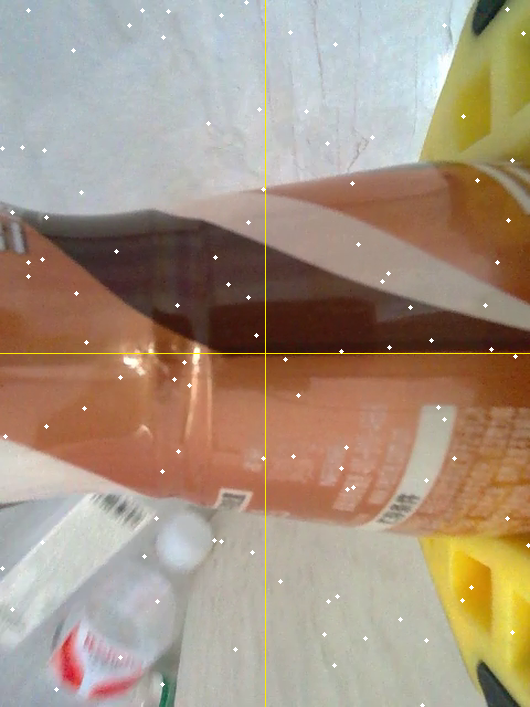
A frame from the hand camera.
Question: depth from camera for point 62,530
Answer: 22 centimetres

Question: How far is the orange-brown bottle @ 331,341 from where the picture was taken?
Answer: 5 centimetres

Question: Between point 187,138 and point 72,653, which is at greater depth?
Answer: point 72,653

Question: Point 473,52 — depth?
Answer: 6 centimetres

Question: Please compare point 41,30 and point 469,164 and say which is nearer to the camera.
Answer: point 469,164

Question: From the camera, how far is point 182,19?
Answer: 19 centimetres

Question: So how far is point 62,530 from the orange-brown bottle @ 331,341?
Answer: 22 centimetres

